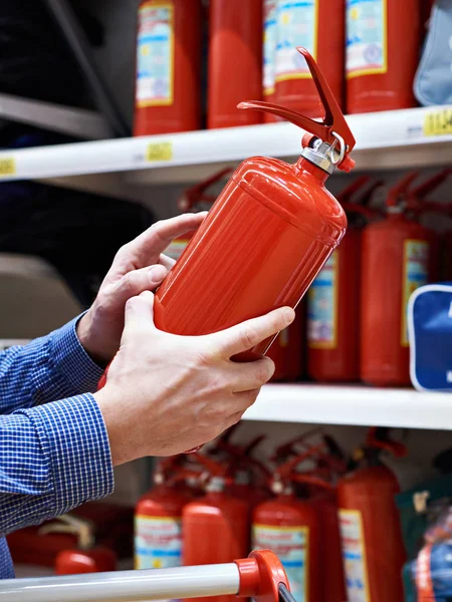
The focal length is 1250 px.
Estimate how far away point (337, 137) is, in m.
1.14
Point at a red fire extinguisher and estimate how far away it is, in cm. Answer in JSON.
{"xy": [263, 232], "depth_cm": 109.8}
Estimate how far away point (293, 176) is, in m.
1.12
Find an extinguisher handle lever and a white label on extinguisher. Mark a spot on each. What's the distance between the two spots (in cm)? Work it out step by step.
Extinguisher handle lever: at (330, 109), depth ≈ 113.5 cm
White label on extinguisher: at (413, 277), depth ≈ 163.6 cm
Gap across the image ≈ 20.7 cm
Depth gap = 163.6 - 113.5 = 50.1 cm
Distance = sqrt(gap across the image^2 + depth gap^2) = sqrt(20.7^2 + 50.1^2) = 54.2 cm
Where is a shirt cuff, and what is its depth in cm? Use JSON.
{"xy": [74, 450], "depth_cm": 108.3}
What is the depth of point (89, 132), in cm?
206.8
